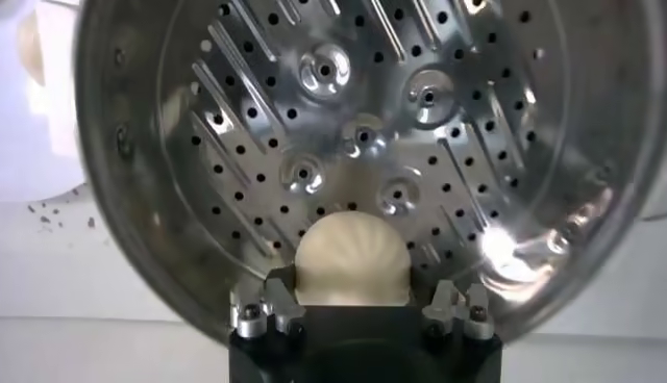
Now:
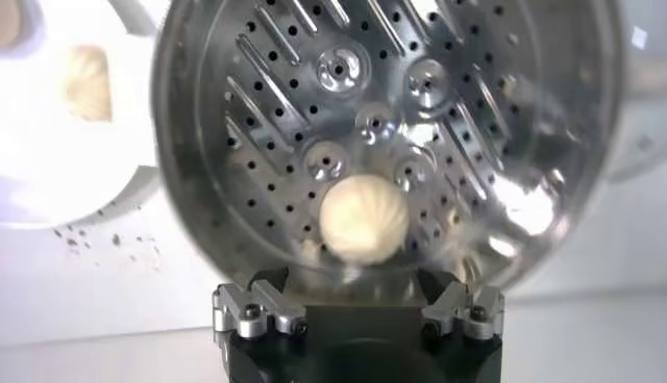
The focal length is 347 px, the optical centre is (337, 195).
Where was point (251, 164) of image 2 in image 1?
[217, 168]
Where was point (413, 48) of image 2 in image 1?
[415, 53]
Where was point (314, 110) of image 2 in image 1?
[292, 115]
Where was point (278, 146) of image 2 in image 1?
[249, 151]
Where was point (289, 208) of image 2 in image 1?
[258, 221]
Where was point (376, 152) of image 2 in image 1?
[362, 170]
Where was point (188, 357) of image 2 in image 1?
[152, 355]
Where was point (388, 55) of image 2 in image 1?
[384, 59]
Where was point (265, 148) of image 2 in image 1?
[233, 151]
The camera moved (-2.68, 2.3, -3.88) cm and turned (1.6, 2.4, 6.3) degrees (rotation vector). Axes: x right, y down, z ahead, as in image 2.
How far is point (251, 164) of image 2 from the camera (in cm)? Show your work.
Match in image 1: (217, 168)
Lens distortion: small
With the camera's turn undone = (217, 168) rotated by (-1.6, -2.4, -6.3) degrees = (199, 192)
Parallax in x = 199 - 251 = -52 px
Pixels from centre = 199 - 337 = -138 px
Depth = (focal length · move right - pixels from centre · move ahead) / parallax = (347 · (-2.68) - (-138) · (-3.88)) / (-52) = (-929.96 - 535.44) / (-52) = -1465.4 / (-52) = 28.2 cm
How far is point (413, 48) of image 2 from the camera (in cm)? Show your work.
Match in image 1: (415, 53)
Lens distortion: small
With the camera's turn undone = (415, 53) rotated by (-1.6, -2.4, -6.3) degrees = (384, 58)
Parallax in x = 384 - 413 = -29 px
Pixels from centre = 384 - 337 = 47 px
Depth = (focal length · move right - pixels from centre · move ahead) / parallax = (347 · (-2.68) - 47 · (-3.88)) / (-29) = (-929.96 - (-182.36)) / (-29) = -747.6 / (-29) = 25.8 cm
